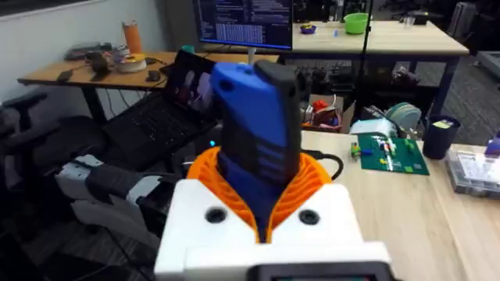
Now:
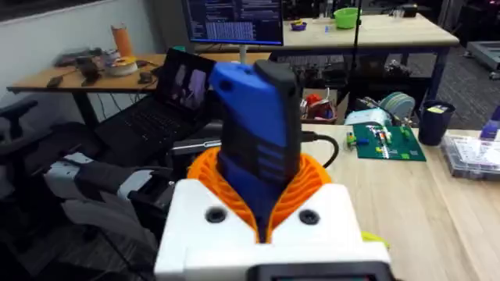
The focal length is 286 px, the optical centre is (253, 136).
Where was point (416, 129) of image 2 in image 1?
[421, 143]
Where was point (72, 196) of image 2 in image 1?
[82, 197]
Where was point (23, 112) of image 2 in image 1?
[33, 104]
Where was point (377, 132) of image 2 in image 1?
[382, 143]
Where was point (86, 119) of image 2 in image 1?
[94, 113]
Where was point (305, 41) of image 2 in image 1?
[314, 45]
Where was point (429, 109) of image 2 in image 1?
[434, 124]
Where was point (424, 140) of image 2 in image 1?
[428, 154]
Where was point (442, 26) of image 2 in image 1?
[452, 35]
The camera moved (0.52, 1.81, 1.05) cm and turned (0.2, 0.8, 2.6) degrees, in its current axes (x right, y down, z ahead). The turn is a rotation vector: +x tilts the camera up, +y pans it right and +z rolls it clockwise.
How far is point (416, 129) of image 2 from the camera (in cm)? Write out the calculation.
Match in image 1: (421, 143)
Lens distortion: small
Without the rotation = (421, 143) rotated by (-0.2, -0.8, -2.6) degrees = (416, 136)
Shift in y = 136 - 129 = 7 px, too small to triangulate
Depth ≈ 79.3 cm
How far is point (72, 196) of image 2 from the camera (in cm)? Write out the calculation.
Match in image 1: (82, 197)
Lens distortion: small
Without the rotation = (82, 197) rotated by (-0.2, -0.8, -2.6) degrees = (79, 206)
Shift in y = 206 - 196 = 10 px
Pixels from centre = 206 - 136 = 70 px
Depth = (focal length · move down - pixels from centre · move ahead) / shift = (286 · 1.81 - 70 · 1.05) / 10 = (517.66 - 73.5) / 10 = 444.16 / 10 = 44.4 cm
